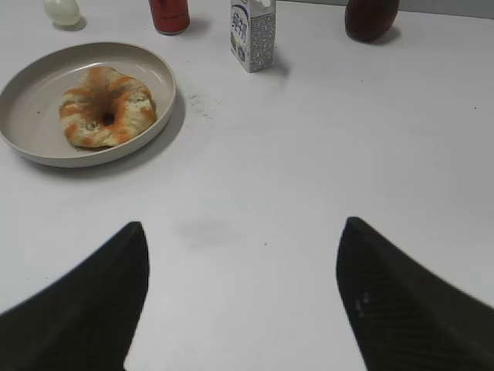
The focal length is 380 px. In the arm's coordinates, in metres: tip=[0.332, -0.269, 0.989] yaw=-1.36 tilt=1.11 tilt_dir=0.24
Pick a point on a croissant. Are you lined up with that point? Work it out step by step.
Croissant: at (106, 105)
Going straight down, the gripper lands: below the picture
Offset right in the picture ≈ -0.168 m
Offset up in the picture ≈ 0.292 m
Picture right, in the arm's axes = (cos(yaw), sin(yaw)) = (cos(-1.36), sin(-1.36)) = (0.209, -0.978)
Picture up, in the arm's axes = (-sin(yaw), cos(yaw)) = (0.978, 0.209)
Move = offset right × picture right + offset up × picture up = -0.168 × (0.209, -0.978) + 0.292 × (0.978, 0.209) = (0.250, 0.225) m
Target = tip + move = (0.332, -0.269) + (0.250, 0.225) = (0.582, -0.044) m
Distance to move = √(0.250² + 0.225²) = 0.336 m
Lined up (within 0.02 m)? 0.336 ≥ 0.02, so no
